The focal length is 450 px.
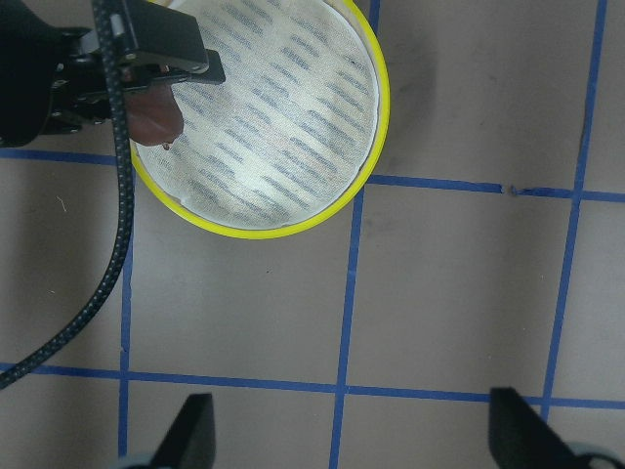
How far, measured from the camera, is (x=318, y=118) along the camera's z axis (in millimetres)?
388

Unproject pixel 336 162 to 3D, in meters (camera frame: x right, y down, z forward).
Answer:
(0.016, -0.060, 0.392)

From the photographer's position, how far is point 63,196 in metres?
0.479

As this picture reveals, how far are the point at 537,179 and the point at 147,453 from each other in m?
0.535

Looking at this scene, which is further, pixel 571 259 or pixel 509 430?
pixel 571 259

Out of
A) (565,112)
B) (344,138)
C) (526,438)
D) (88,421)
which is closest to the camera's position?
(526,438)

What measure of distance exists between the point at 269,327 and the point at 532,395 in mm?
313

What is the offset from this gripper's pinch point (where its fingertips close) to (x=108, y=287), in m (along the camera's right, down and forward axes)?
(-0.126, -0.029, 0.089)

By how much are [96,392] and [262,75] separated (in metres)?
0.394

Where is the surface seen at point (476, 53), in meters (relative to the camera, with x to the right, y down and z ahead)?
(0.164, -0.185, 0.468)

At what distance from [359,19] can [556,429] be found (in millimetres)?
498

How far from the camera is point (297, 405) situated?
51.5 cm

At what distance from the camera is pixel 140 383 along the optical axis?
508 mm

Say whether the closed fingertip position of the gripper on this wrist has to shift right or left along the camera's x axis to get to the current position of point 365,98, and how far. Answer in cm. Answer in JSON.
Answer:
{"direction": "right", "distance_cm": 3.0}

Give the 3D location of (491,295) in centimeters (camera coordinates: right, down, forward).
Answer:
(19.3, 7.1, 50.3)

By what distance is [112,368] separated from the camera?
1.656 feet

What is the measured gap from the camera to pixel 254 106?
0.386 m

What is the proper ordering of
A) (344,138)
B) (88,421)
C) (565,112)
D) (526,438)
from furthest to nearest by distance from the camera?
(88,421)
(565,112)
(344,138)
(526,438)

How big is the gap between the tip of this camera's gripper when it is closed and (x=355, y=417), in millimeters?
391

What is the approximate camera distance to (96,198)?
1.575ft

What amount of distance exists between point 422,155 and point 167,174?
260 millimetres

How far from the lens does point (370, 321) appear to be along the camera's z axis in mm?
504

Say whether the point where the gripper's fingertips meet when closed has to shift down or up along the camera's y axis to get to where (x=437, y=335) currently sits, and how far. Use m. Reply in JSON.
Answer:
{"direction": "down", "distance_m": 0.057}

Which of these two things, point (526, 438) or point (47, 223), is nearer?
point (526, 438)

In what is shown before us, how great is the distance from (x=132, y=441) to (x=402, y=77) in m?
0.504

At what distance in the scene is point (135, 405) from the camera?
51.1cm

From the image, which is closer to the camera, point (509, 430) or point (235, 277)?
point (509, 430)
